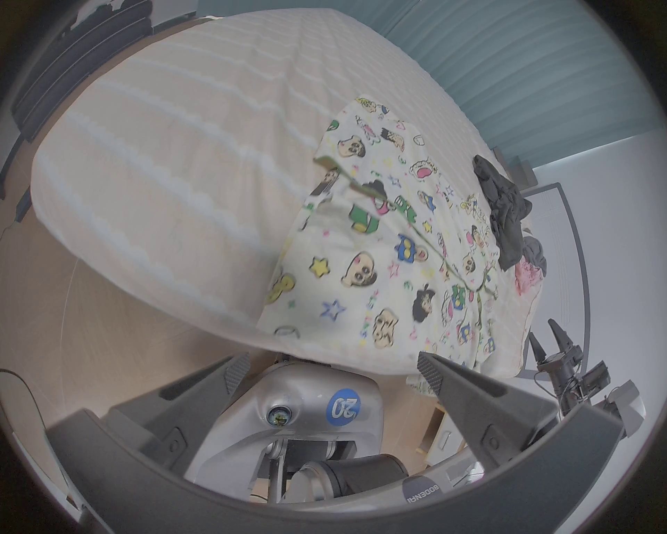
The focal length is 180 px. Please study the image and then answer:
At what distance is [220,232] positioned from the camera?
0.482ft

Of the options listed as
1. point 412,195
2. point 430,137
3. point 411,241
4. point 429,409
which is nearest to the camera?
point 411,241

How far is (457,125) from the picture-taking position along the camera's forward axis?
1.892 feet

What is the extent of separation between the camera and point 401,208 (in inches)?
10.05

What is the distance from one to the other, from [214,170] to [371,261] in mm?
197

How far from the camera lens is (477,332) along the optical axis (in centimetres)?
32.0

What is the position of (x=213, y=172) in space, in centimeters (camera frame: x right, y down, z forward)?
(-11.8, -9.3, 14.6)

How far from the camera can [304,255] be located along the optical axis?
178 mm

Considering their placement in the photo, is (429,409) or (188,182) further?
(429,409)

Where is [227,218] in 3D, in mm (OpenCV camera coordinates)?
(-98, -45, 150)

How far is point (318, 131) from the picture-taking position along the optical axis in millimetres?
211

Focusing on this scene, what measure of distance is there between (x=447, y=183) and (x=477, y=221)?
0.152m

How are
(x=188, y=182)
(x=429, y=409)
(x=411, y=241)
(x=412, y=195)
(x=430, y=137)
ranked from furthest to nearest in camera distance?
(x=429, y=409) > (x=430, y=137) > (x=412, y=195) > (x=411, y=241) > (x=188, y=182)

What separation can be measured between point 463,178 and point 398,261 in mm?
462

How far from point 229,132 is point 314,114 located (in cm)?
12.7

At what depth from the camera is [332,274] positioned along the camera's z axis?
0.628 feet

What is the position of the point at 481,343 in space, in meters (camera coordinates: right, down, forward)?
(0.338, 0.174, 0.319)

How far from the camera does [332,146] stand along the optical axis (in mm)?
214

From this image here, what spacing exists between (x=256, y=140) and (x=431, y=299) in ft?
1.062

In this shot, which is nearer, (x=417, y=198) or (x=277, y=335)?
(x=277, y=335)

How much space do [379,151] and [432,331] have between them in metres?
0.305

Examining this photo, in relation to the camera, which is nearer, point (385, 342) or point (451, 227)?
point (385, 342)

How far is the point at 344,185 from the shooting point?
20.5 cm
